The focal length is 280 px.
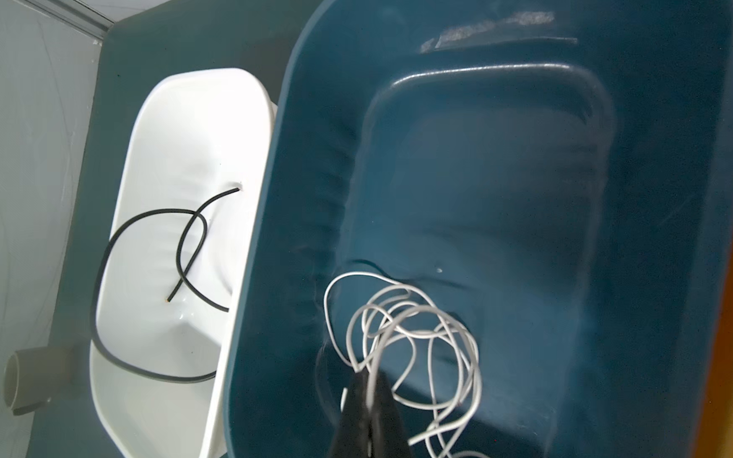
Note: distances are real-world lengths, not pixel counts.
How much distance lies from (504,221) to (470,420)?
0.320ft

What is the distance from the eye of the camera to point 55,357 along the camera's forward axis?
38.5 centimetres

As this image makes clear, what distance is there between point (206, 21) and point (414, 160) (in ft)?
1.041

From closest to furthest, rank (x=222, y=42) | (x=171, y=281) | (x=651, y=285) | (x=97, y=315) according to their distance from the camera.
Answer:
1. (x=651, y=285)
2. (x=97, y=315)
3. (x=171, y=281)
4. (x=222, y=42)

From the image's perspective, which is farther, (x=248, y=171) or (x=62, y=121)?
(x=62, y=121)

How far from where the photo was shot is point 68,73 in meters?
0.460

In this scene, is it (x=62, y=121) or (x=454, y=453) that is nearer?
(x=454, y=453)

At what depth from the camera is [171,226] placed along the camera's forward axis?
261mm

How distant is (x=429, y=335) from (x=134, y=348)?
25.7cm

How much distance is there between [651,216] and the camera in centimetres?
9.7

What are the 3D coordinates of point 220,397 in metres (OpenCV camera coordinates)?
(-0.078, 0.084, 0.153)

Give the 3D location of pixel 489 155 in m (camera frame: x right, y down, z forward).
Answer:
(0.068, -0.038, 0.153)

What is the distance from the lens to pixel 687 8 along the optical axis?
0.081m

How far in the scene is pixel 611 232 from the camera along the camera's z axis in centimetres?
12.0

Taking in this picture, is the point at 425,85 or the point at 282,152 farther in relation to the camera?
the point at 425,85

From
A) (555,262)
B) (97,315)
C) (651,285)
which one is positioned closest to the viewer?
(651,285)

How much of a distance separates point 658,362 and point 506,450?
8.8cm

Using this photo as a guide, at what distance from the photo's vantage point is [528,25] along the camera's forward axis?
0.120 m

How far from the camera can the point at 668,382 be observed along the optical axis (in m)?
0.073

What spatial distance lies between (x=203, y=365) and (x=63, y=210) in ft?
1.486

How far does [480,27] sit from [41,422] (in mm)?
734

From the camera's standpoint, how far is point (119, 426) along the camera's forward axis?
20.6cm

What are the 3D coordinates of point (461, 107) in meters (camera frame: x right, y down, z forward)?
(0.055, -0.066, 0.162)
